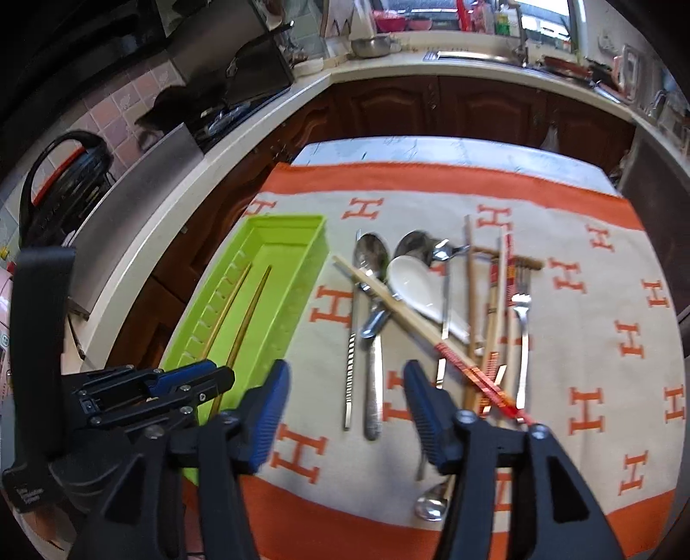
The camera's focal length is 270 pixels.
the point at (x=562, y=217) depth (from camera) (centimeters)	26.0
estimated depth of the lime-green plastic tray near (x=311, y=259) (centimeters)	26.9
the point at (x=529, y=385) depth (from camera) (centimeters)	17.9
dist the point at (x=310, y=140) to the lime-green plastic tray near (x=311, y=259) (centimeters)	57.7
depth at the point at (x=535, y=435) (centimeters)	6.1
